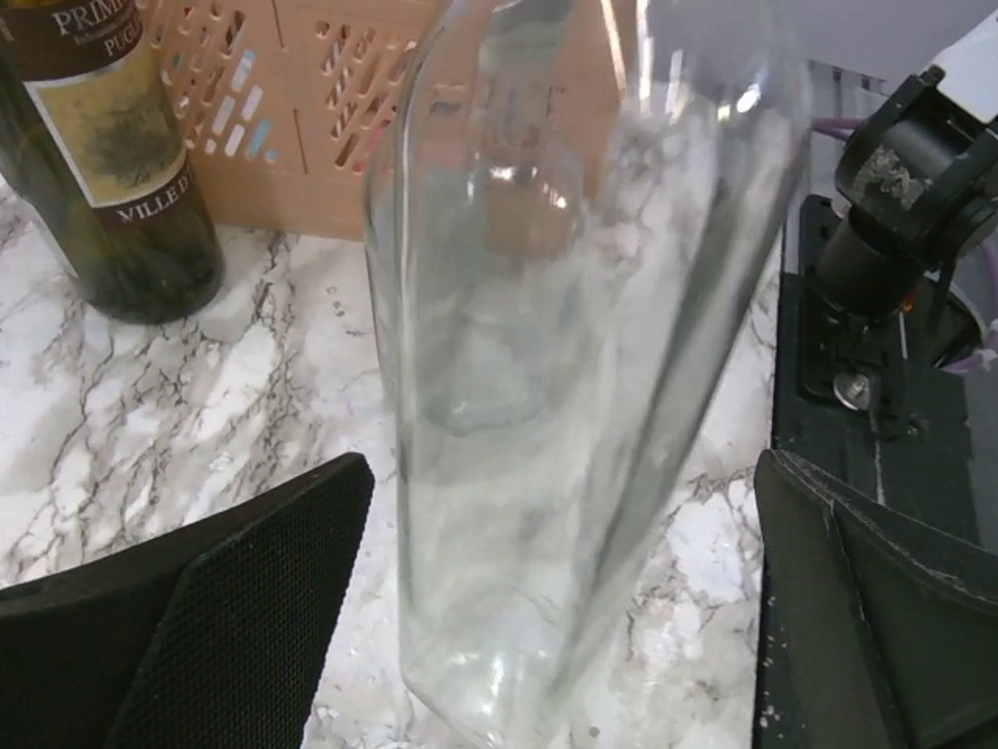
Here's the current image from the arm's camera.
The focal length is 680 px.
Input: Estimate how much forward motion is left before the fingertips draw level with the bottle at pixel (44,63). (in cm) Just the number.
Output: 16.6
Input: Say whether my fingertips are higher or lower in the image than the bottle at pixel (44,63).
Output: lower
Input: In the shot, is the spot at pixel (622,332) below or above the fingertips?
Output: above
